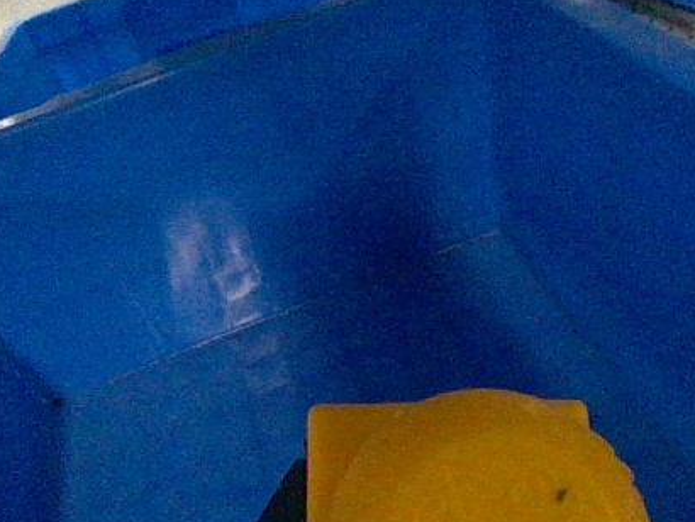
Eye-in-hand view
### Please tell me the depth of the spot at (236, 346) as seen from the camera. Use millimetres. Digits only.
424

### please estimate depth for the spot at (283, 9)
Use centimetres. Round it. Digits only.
75

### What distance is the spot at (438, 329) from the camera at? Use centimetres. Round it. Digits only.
39

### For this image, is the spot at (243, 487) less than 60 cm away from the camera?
yes

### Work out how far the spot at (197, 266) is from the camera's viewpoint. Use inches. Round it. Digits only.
16

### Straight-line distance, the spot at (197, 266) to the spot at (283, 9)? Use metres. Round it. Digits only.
0.44

